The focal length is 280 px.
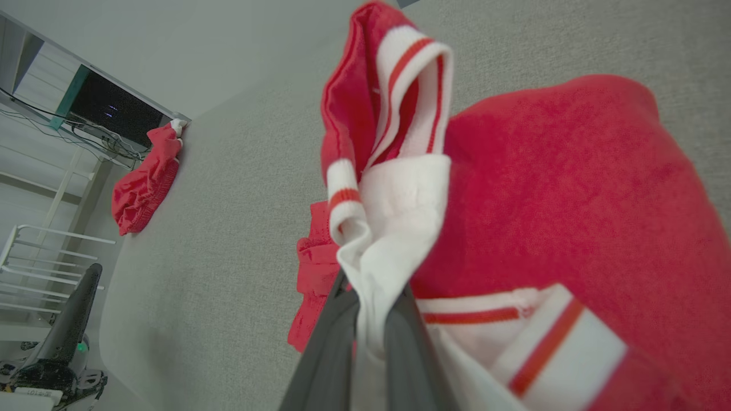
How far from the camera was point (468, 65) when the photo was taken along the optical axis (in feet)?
0.69

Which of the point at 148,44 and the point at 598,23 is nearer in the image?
the point at 598,23

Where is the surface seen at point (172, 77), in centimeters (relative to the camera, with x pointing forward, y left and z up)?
(87.6, 61.6, 48.1)

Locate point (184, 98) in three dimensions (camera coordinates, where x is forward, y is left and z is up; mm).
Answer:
(961, 630, 452)

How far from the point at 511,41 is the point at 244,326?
0.30 m

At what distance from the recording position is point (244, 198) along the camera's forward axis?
0.32 meters

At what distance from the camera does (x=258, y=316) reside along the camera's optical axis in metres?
0.22

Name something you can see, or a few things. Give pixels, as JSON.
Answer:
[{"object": "garment", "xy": [570, 188]}]

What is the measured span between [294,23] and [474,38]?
0.60 m

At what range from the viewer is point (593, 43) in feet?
0.54

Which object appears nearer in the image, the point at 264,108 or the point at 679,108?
the point at 679,108

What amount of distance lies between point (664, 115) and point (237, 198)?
0.35m

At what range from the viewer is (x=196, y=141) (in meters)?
0.50

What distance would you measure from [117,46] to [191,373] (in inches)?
40.02

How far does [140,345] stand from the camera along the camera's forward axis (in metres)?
0.34

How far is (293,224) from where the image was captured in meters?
0.24

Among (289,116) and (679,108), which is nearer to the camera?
(679,108)

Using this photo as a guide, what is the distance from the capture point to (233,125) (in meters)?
0.42
